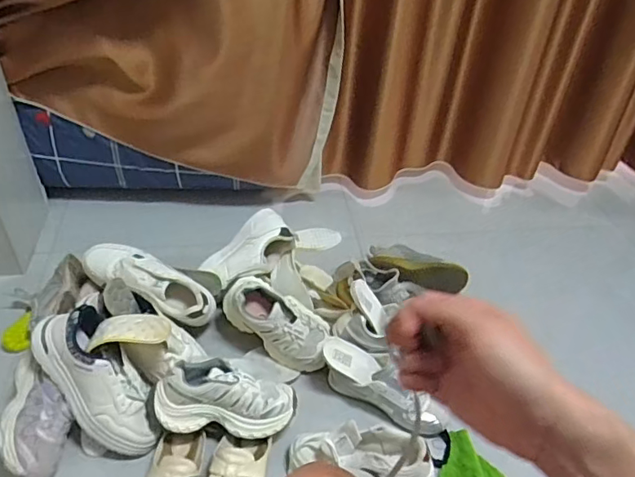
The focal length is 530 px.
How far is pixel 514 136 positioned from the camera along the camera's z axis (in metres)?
1.626

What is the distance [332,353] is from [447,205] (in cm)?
91.4

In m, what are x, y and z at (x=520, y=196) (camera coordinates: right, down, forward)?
(0.677, -0.140, 1.772)

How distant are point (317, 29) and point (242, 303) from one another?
635 millimetres

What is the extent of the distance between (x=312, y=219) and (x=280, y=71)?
47.2 centimetres

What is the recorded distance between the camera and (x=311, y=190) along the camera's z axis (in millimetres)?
1589

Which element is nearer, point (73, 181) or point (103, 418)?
point (103, 418)

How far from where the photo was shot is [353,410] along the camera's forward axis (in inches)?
42.47

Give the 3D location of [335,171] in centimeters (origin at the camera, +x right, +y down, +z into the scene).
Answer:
(5.6, -21.1, 168.7)

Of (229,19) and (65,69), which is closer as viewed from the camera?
(229,19)

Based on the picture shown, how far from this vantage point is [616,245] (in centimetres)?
157.7

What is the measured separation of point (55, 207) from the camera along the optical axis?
150.2 cm

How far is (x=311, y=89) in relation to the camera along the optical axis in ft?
4.389

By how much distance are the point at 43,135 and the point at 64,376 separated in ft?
2.388

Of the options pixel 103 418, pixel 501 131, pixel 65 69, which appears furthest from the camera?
pixel 501 131

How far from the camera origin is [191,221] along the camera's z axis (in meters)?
1.555

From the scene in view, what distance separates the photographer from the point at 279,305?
1.100m

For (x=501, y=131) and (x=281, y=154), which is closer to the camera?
(x=281, y=154)

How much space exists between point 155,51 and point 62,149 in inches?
16.74

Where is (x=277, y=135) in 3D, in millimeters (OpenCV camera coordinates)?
(-103, -265, 1376)

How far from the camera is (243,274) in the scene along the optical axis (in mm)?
1203

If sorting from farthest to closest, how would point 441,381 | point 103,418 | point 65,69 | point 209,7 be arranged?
point 65,69 > point 209,7 > point 103,418 > point 441,381

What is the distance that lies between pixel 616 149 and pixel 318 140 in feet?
3.346
